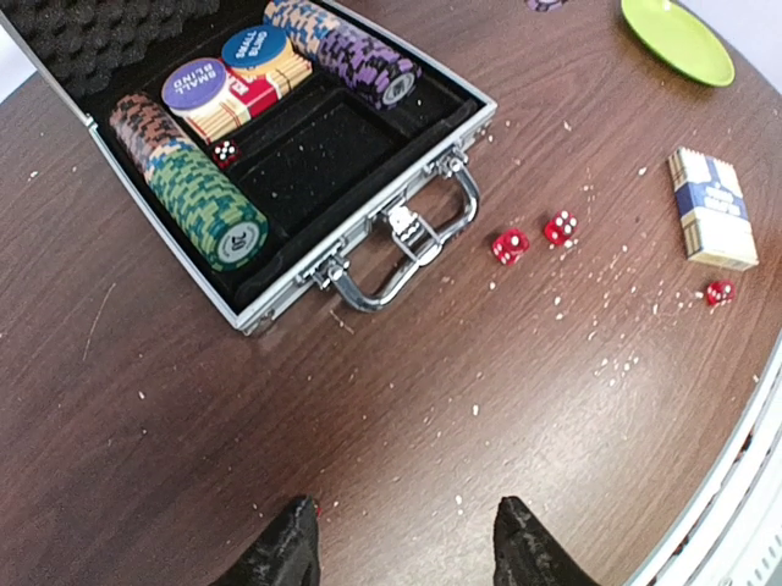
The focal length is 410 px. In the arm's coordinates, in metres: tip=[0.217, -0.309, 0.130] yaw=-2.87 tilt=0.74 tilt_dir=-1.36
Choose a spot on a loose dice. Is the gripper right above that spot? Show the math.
Loose dice: pixel (510, 244)
Where the gripper would land: (391, 473)
Offset right in the picture ~ 0.065 m
Offset up in the picture ~ 0.127 m
Picture right, in the arm's axes = (cos(yaw), sin(yaw)) = (cos(-2.87), sin(-2.87)) = (-0.963, -0.268)
Picture up, in the arm's axes = (-sin(yaw), cos(yaw)) = (0.268, -0.963)
Move = offset right * picture right + offset up * picture up = 0.065 * (-0.963, -0.268) + 0.127 * (0.268, -0.963) = (-0.029, -0.140) m
Target = tip + move = (0.217, -0.309) + (-0.029, -0.140) = (0.188, -0.449) m
Length of the move = sqrt((-0.029)**2 + (-0.140)**2) = 0.143 m
Lined up (within 0.02 m)? 0.143 >= 0.02, so no
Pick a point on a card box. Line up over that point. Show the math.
Card box: pixel (711, 208)
Where the gripper would land: (391, 473)
Offset right in the picture ~ 0.235 m
Offset up in the picture ~ 0.168 m
Picture right, in the arm's axes = (cos(yaw), sin(yaw)) = (cos(-2.87), sin(-2.87)) = (-0.963, -0.268)
Picture up, in the arm's axes = (-sin(yaw), cos(yaw)) = (0.268, -0.963)
Move = offset right * picture right + offset up * picture up = 0.235 * (-0.963, -0.268) + 0.168 * (0.268, -0.963) = (-0.181, -0.225) m
Target = tip + move = (0.217, -0.309) + (-0.181, -0.225) = (0.036, -0.534) m
Length of the move = sqrt((-0.181)**2 + (-0.225)**2) = 0.289 m
Already lined up (within 0.02 m)? 0.289 >= 0.02, so no
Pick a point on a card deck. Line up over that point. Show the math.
Card deck: pixel (246, 99)
Where the gripper would land: (391, 473)
Offset right in the picture ~ -0.103 m
Offset up in the picture ~ 0.224 m
Picture right, in the arm's axes = (cos(yaw), sin(yaw)) = (cos(-2.87), sin(-2.87)) = (-0.963, -0.268)
Picture up, in the arm's axes = (-sin(yaw), cos(yaw)) = (0.268, -0.963)
Move = offset right * picture right + offset up * picture up = -0.103 * (-0.963, -0.268) + 0.224 * (0.268, -0.963) = (0.159, -0.188) m
Target = tip + move = (0.217, -0.309) + (0.159, -0.188) = (0.376, -0.497) m
Length of the move = sqrt(0.159**2 + (-0.188)**2) = 0.246 m
Already lined up (within 0.02 m)? 0.246 >= 0.02, so no
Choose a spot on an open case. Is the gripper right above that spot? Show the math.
Open case: pixel (282, 294)
Where the gripper would land: (391, 473)
Offset right in the picture ~ -0.058 m
Offset up in the picture ~ 0.090 m
Picture right, in the arm's axes = (cos(yaw), sin(yaw)) = (cos(-2.87), sin(-2.87)) = (-0.963, -0.268)
Picture up, in the arm's axes = (-sin(yaw), cos(yaw)) = (0.268, -0.963)
Move = offset right * picture right + offset up * picture up = -0.058 * (-0.963, -0.268) + 0.090 * (0.268, -0.963) = (0.080, -0.071) m
Target = tip + move = (0.217, -0.309) + (0.080, -0.071) = (0.297, -0.380) m
Length of the move = sqrt(0.080**2 + (-0.071)**2) = 0.107 m
Lined up (within 0.02 m)? 0.107 >= 0.02, so no
